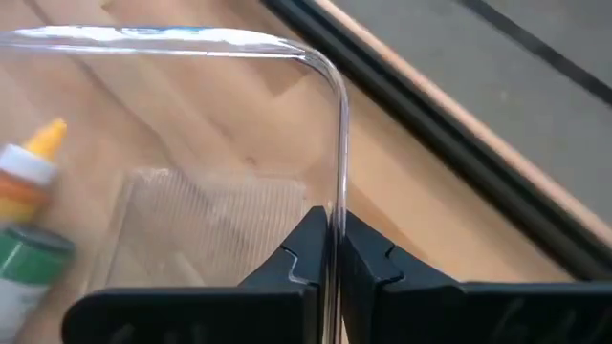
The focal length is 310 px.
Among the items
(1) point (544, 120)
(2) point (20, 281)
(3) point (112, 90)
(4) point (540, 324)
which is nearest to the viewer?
(4) point (540, 324)

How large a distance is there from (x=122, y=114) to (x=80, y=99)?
3.5 cm

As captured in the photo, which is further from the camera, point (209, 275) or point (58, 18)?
point (58, 18)

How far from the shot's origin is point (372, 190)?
0.205 meters

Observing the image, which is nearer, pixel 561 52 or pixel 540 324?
pixel 540 324

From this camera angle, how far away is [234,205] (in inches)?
7.95

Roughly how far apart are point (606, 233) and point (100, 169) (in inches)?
12.76

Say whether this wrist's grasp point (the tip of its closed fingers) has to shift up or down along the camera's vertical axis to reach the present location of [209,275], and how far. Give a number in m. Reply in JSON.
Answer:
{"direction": "down", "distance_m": 0.044}

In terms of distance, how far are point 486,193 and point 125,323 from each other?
221 mm

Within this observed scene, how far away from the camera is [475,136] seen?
7.99 inches

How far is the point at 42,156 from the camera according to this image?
207 millimetres

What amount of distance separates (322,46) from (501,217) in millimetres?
171

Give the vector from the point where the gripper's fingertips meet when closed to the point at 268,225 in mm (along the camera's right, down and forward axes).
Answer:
(-34, 15, 89)

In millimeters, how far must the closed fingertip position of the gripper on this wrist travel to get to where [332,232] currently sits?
17

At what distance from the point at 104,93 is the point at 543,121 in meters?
1.209

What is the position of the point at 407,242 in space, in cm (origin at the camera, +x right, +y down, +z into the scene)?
(6.5, 4.3, 19.5)

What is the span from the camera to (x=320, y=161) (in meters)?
0.211

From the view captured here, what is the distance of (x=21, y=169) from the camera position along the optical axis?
0.201 meters

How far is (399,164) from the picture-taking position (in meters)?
0.210

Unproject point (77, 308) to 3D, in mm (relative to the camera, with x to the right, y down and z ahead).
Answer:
(-25, 15, 34)

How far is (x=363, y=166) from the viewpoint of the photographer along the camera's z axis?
20.9 centimetres

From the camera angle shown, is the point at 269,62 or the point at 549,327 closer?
the point at 549,327

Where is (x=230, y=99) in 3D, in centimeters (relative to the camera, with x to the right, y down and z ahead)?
(-5.3, -5.3, 22.5)

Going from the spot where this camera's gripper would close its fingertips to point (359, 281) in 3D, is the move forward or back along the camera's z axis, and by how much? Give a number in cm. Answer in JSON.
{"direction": "back", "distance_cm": 3.8}

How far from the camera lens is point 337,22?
231 mm

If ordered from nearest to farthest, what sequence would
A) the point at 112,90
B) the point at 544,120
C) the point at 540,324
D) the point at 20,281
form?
the point at 540,324 → the point at 20,281 → the point at 112,90 → the point at 544,120

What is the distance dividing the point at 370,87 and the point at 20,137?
0.812 ft
